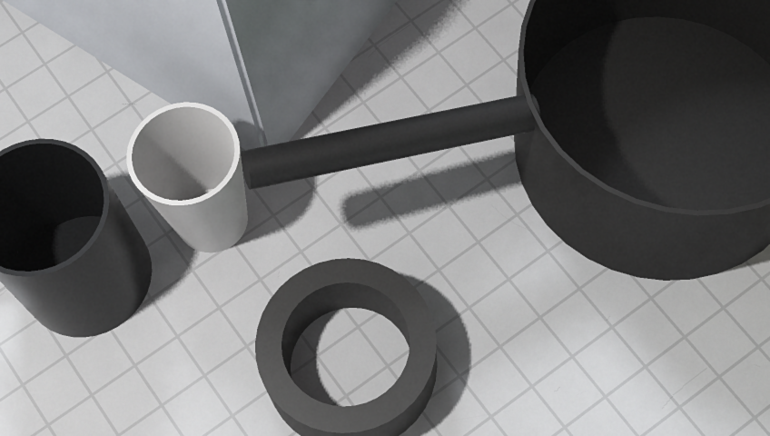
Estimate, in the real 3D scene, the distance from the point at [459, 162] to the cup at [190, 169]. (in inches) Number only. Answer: 7.0
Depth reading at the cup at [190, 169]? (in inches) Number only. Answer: 32.4
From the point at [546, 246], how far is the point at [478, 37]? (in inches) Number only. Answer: 6.3
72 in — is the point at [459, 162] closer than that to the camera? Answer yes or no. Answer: Yes.
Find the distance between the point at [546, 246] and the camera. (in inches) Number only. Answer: 32.6
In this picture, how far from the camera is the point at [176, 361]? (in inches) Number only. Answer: 31.9
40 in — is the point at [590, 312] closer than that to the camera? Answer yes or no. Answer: Yes.
